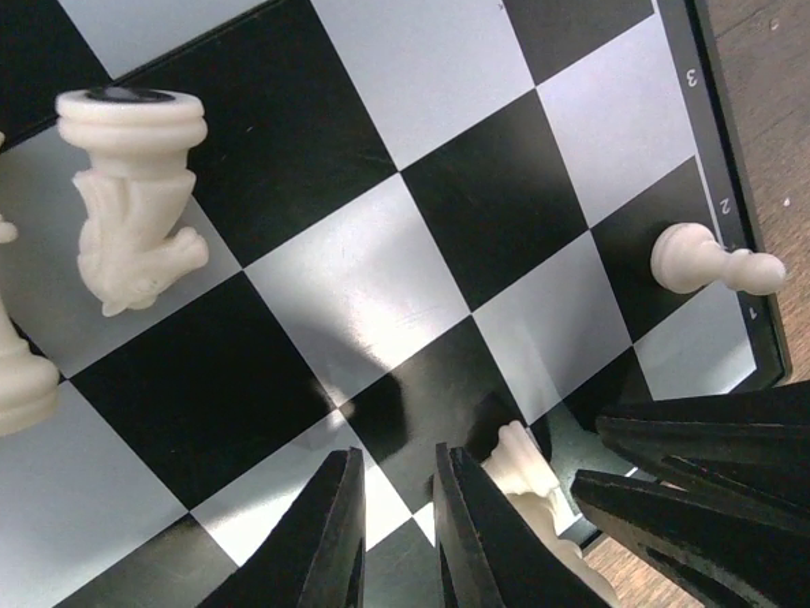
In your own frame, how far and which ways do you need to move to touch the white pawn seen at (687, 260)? It needs 62 mm to the right, 28 mm up and 34 mm forward.
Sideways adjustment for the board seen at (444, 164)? Should be 8 mm to the right.
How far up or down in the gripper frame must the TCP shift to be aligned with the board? That's 50 mm up, gripper frame.
